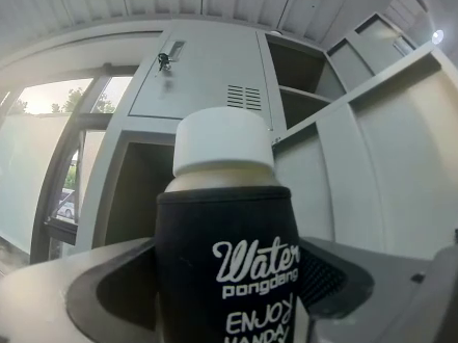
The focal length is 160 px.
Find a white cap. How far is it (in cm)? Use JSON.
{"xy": [212, 135], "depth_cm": 10.1}
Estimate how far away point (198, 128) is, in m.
0.104
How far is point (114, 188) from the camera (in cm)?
21.4
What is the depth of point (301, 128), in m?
0.190
